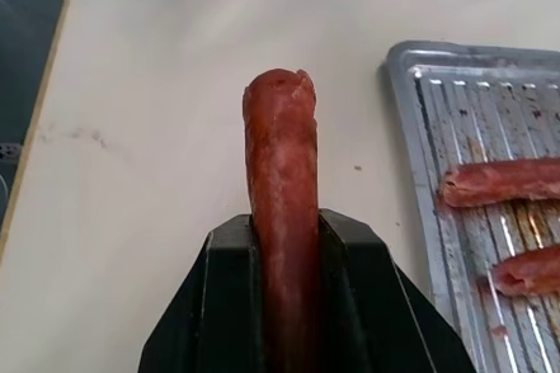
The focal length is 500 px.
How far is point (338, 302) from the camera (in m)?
0.071
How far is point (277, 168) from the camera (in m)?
0.087
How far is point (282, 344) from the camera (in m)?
0.074
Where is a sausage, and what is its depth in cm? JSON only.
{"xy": [469, 185], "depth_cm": 20.5}
